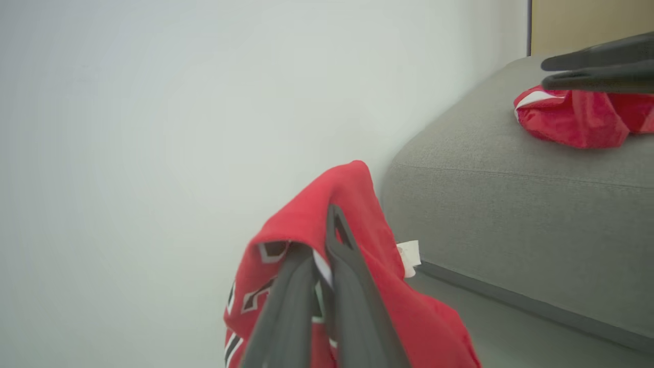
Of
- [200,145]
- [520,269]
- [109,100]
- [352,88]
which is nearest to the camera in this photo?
[109,100]

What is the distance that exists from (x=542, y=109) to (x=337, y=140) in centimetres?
32.6

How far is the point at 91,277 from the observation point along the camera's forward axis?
265 millimetres

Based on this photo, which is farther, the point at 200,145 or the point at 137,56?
the point at 200,145

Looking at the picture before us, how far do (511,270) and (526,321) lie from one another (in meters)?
0.175

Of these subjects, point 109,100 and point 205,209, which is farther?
point 205,209

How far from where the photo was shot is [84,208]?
254 millimetres

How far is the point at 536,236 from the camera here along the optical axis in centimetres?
35.7

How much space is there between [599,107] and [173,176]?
0.535m

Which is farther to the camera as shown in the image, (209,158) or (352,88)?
(352,88)

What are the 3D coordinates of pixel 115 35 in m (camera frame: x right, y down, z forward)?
(-0.220, -0.150, 0.244)

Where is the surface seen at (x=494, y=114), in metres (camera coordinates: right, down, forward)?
(0.347, -0.135, 0.511)

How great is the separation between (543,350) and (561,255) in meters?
0.225

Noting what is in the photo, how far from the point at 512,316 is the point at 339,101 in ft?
1.824

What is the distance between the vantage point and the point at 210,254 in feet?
1.165

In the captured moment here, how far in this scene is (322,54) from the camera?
0.433 m

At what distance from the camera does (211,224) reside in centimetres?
35.1

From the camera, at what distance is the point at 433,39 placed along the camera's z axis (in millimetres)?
672

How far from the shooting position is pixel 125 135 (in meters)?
0.269

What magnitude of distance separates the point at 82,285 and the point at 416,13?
793mm

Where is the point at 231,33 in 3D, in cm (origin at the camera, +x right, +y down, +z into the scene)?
(-12.7, -19.3, 32.4)

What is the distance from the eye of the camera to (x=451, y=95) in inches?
31.04

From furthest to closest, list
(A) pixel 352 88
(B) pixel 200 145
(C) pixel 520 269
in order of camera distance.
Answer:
(A) pixel 352 88 > (C) pixel 520 269 > (B) pixel 200 145
